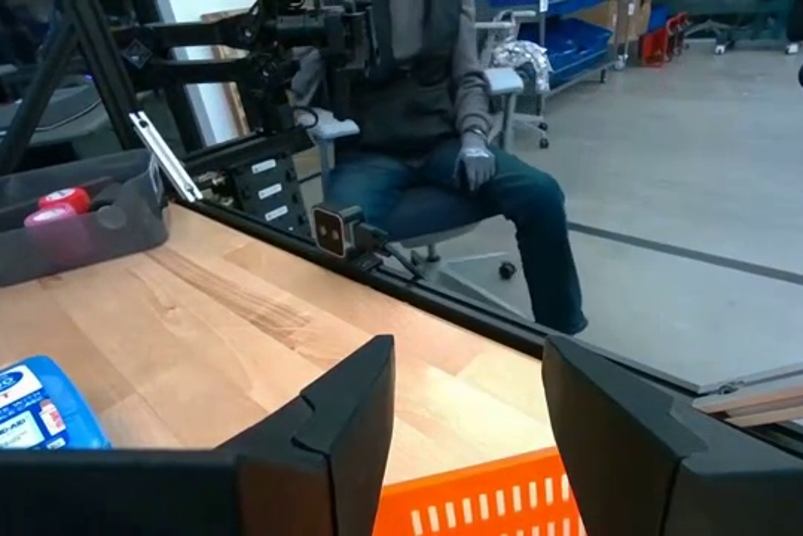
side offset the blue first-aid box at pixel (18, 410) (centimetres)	25.4 left
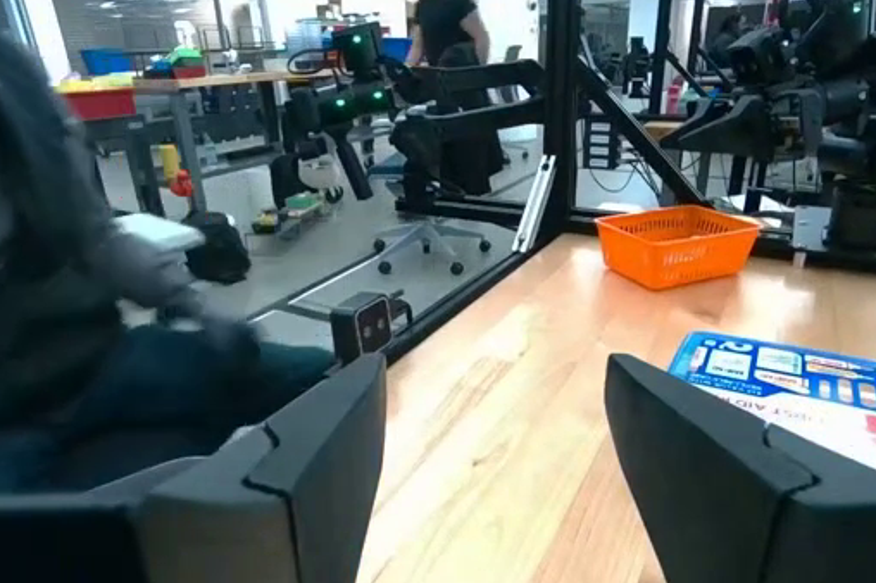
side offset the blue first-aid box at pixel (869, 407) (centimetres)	23.4 right
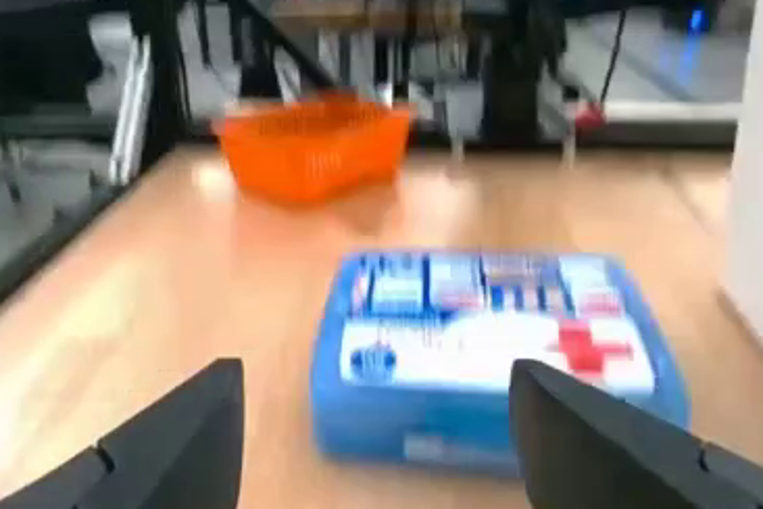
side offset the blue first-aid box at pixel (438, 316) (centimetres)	4.4 right
